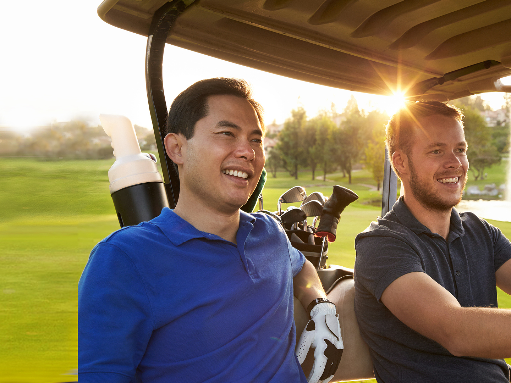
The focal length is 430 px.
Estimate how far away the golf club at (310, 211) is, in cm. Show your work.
Endpoints: (301, 205), (314, 227)
Real size ≈ 11.1 cm
Size in pixels = sqrt((314 - 301)^2 + (227 - 205)^2) = 26 px
Depth = focal length * real size / size in pixels = 430 * 11.1 / 26 = 183.6 cm
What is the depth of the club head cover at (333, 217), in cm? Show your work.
Endpoints: (344, 187), (319, 236)
Real size ≈ 25.3 cm
Size in pixels = sqrt((344 - 319)^2 + (236 - 187)^2) = 55 px
Depth = focal length * real size / size in pixels = 430 * 25.3 / 55 = 197.8 cm
